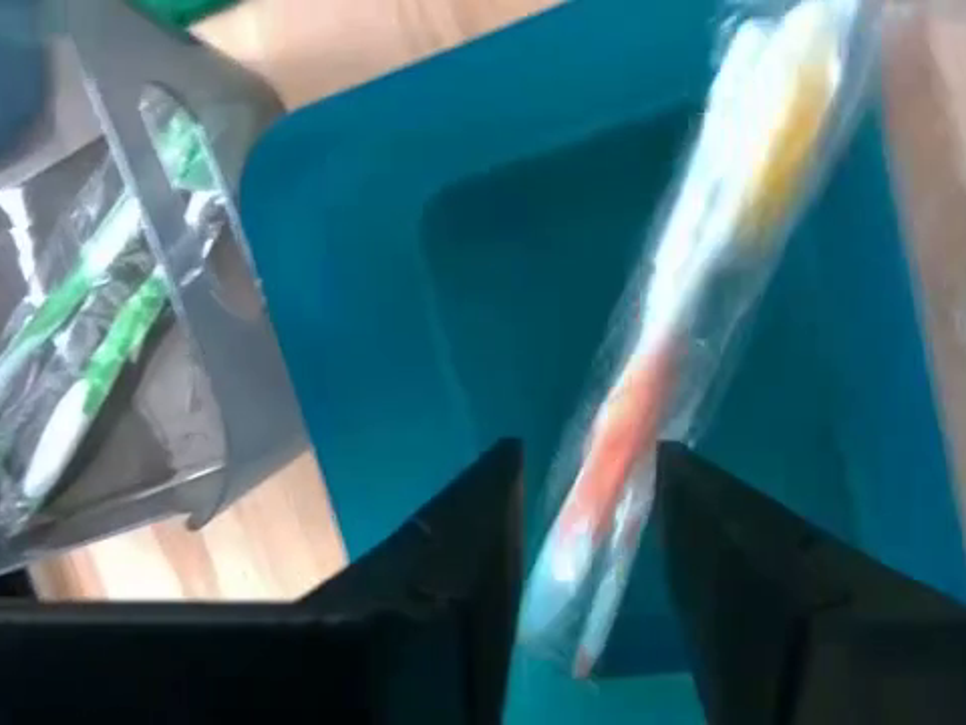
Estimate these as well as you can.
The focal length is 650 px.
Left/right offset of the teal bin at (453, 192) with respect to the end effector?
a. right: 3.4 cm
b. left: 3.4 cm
b.
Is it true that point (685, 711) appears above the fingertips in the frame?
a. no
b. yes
a.
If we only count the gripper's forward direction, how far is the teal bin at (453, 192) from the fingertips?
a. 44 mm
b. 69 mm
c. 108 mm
c.
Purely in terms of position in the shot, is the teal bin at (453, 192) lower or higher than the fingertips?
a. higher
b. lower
a.
